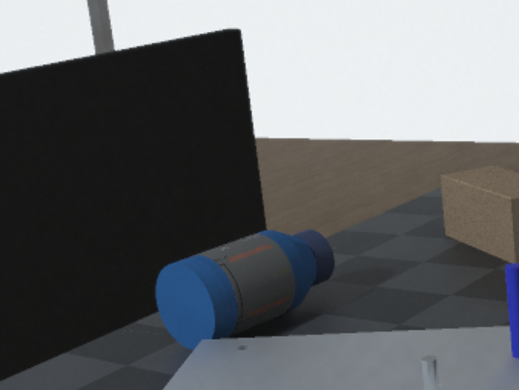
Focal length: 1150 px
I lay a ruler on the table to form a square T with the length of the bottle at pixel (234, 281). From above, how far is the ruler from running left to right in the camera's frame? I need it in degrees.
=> 48
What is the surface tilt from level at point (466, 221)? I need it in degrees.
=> 90
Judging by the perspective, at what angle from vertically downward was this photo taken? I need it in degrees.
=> 78
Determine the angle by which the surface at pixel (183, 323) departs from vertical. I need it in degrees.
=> 0
